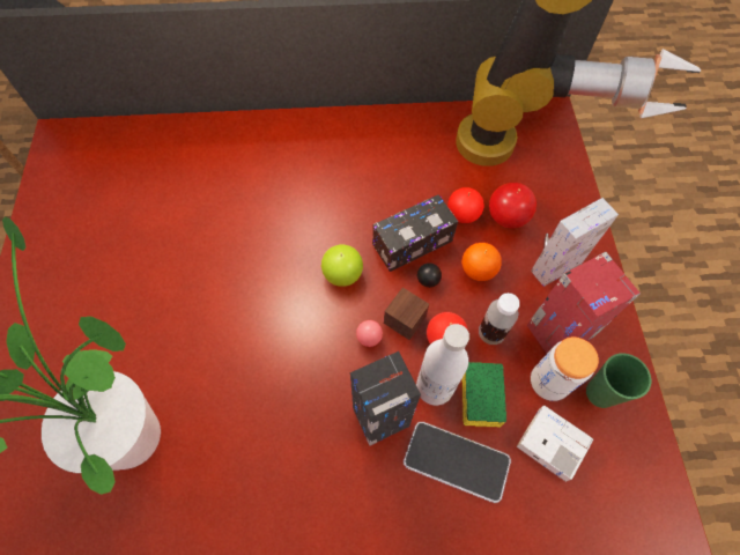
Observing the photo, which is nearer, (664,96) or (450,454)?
(450,454)

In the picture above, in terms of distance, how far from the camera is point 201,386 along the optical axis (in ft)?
2.847

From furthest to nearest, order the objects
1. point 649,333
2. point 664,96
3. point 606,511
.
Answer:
point 664,96 > point 649,333 > point 606,511

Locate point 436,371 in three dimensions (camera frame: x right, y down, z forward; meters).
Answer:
(0.089, 0.127, 0.729)

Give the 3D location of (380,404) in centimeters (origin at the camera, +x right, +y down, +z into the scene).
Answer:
(1.3, 15.4, 66.1)

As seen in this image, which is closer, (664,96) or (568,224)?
(568,224)

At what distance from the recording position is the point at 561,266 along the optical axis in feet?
2.955

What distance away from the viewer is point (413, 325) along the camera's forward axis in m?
0.862

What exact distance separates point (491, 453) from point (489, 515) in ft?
0.280

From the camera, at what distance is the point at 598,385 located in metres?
0.809

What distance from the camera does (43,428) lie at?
71.8 cm

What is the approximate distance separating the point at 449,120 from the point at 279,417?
0.683 metres

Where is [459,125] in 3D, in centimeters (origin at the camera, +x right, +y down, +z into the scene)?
(17.8, -30.2, 107.7)

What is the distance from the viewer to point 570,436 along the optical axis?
0.810m

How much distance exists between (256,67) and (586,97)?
1.508 m

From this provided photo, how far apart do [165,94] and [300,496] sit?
2.686 ft

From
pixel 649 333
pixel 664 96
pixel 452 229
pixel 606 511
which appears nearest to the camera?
pixel 606 511

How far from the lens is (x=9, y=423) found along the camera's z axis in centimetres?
83.9

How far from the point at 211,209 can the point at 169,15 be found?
1.119 feet

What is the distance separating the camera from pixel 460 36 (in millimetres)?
1021

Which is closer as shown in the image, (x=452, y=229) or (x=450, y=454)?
(x=450, y=454)

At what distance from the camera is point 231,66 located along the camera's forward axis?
3.440 feet

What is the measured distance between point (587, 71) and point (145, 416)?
34.02 inches
